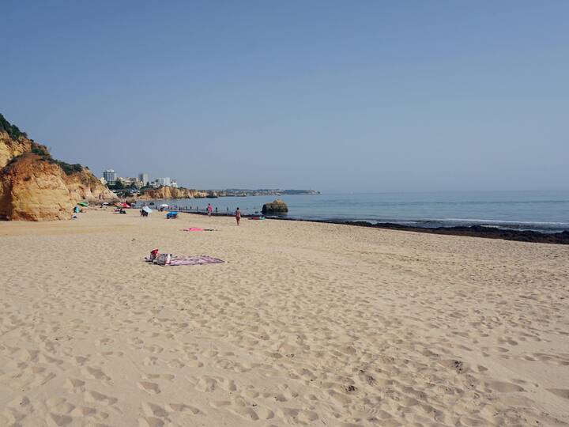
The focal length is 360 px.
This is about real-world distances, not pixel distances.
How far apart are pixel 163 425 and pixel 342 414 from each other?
5.42ft

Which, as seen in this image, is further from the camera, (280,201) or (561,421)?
(280,201)

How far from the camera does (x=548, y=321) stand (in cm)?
627

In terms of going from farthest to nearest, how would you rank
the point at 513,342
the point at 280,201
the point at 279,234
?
the point at 280,201
the point at 279,234
the point at 513,342

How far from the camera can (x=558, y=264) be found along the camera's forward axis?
1305 centimetres

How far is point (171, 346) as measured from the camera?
490 cm

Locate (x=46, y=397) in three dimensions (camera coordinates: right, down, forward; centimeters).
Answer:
(-236, 182, 358)

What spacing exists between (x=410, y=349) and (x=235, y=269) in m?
6.13

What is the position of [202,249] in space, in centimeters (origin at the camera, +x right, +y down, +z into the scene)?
(-322, 142, 1424)

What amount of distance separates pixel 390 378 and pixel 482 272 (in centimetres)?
839

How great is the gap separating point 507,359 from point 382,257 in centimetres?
895

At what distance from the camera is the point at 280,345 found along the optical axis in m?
5.04

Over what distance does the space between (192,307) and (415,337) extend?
386 cm

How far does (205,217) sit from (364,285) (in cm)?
3674

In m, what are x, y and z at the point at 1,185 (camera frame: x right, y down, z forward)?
(-19.86, -1.97, 25.41)

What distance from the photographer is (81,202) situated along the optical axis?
161ft

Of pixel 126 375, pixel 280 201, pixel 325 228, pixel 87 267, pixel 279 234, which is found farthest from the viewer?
pixel 280 201

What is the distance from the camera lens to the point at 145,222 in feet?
97.9

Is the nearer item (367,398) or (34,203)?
(367,398)

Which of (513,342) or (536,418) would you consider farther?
(513,342)

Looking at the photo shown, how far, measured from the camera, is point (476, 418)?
3.46m

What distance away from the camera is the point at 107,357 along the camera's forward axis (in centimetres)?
449

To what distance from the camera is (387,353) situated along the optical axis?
4.82 meters
